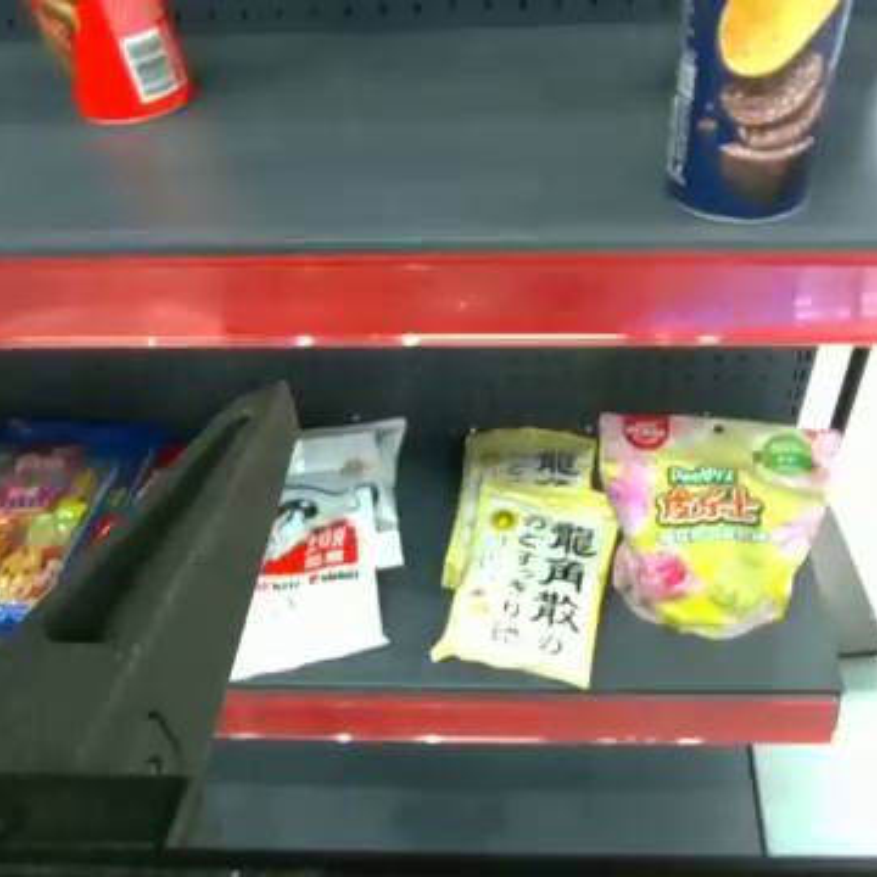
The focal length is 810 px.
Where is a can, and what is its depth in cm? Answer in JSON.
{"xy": [763, 45], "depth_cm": 30.1}
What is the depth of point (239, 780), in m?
1.03
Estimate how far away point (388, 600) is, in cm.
72.4
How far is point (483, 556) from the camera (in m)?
0.73
